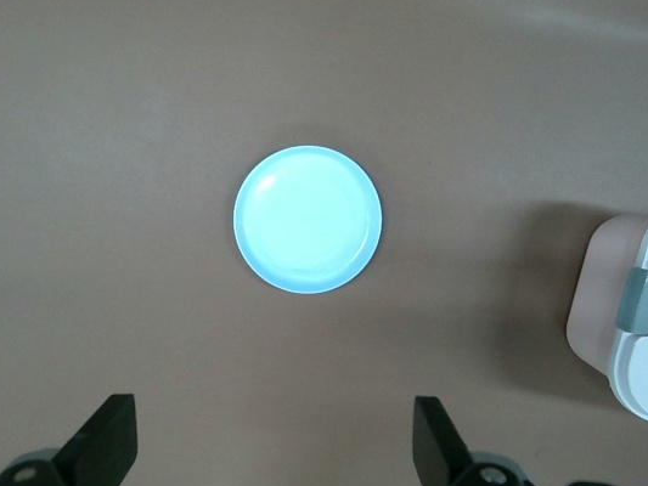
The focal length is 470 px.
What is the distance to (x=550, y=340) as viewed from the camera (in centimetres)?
63.9

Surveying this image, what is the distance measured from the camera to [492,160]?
613 mm

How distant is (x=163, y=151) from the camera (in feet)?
1.95

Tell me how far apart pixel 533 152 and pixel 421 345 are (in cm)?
28.9

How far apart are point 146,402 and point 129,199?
0.896 feet

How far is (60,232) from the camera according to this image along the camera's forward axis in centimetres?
59.7

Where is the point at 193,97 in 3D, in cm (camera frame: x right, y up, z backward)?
(-16.5, 18.4, -58.9)

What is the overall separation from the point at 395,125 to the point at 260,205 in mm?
200

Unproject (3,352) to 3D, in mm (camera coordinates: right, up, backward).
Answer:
(-431, -148, -608)

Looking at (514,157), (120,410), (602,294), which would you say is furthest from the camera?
(514,157)

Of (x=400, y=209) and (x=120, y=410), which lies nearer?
(x=120, y=410)

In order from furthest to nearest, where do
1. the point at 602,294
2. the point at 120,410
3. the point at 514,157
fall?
the point at 514,157
the point at 602,294
the point at 120,410

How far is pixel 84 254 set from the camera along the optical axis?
60.1 centimetres

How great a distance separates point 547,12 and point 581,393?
0.50m

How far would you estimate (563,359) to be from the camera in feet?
2.11

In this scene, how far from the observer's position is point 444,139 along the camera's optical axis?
0.61 meters

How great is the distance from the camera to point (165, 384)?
0.62m

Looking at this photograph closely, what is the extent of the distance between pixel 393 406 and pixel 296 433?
13.7cm

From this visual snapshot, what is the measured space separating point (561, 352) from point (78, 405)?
65.4cm

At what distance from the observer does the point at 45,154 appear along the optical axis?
1.926 feet

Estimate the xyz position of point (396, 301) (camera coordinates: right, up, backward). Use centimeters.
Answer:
(9.5, -7.8, -62.5)

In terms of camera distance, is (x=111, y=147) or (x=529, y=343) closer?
(x=111, y=147)

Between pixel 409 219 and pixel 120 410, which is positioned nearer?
pixel 120 410
